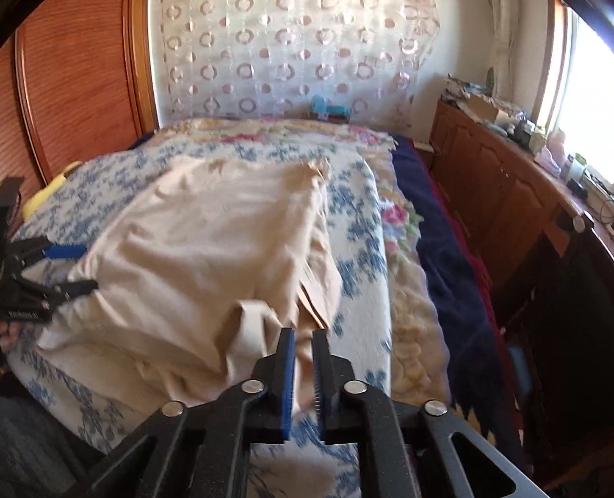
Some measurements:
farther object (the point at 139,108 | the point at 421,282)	the point at 139,108
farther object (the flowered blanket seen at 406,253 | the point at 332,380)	the flowered blanket seen at 406,253
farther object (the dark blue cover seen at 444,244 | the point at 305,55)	the point at 305,55
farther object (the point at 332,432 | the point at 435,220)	the point at 435,220
